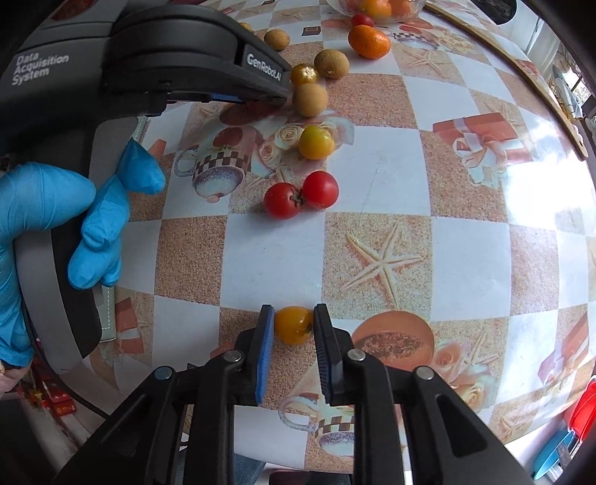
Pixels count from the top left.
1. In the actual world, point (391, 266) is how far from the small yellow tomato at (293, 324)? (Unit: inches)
Best guess: 2.5 inches.
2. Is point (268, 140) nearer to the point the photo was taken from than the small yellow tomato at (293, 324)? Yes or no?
No.
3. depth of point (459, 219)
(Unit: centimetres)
Its depth is about 11.4 centimetres.
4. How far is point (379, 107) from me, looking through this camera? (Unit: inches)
Estimated at 5.3 inches.
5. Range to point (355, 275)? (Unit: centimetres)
The camera is 12.6 centimetres from point (355, 275).
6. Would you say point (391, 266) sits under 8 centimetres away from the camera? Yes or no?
No.
